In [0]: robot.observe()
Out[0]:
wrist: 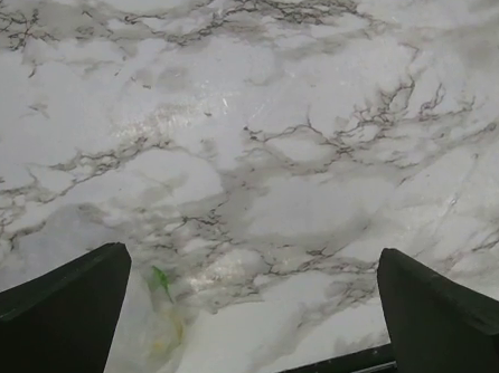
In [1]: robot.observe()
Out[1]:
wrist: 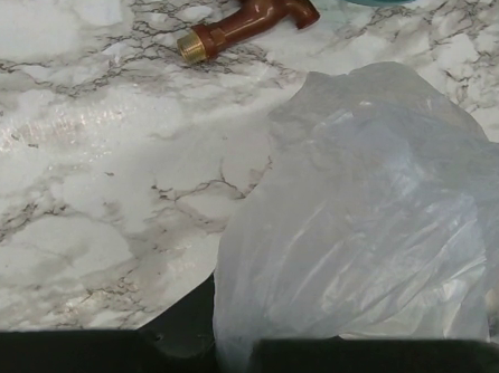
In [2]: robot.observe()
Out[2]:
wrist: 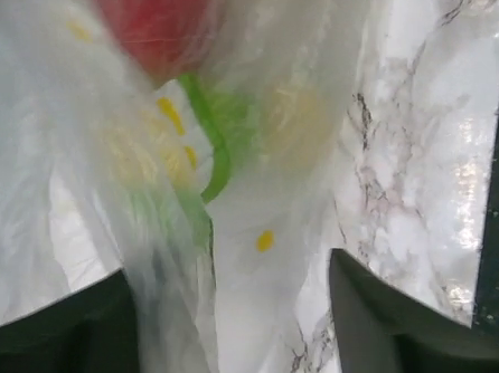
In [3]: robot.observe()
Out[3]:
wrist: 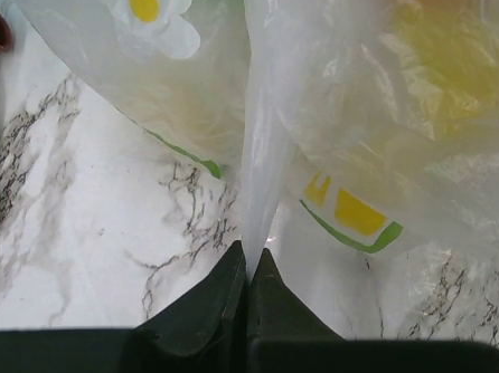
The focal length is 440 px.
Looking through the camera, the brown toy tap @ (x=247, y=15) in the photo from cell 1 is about 12 in away.
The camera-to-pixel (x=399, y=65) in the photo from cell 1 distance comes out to 14 in.
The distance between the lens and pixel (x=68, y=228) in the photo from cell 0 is 15 in.
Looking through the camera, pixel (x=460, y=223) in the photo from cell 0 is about 15 in away.
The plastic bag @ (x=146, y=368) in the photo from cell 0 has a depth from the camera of 15 in.
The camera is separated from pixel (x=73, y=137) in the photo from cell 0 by 14 in.
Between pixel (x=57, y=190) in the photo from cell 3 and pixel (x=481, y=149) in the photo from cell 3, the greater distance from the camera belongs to pixel (x=57, y=190) in the photo from cell 3.
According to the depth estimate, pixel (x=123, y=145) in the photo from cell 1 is 13 in from the camera.
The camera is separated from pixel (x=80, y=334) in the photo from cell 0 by 4 in.
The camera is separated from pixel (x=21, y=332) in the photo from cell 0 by 3 in.
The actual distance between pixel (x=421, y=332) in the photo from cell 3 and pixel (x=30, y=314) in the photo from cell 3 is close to 8 in.
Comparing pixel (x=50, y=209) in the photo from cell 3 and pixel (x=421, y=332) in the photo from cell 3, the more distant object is pixel (x=50, y=209) in the photo from cell 3.
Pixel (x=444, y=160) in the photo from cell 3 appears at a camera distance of 5 in.
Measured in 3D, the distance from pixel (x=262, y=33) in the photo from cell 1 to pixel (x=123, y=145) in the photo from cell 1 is 5 in.
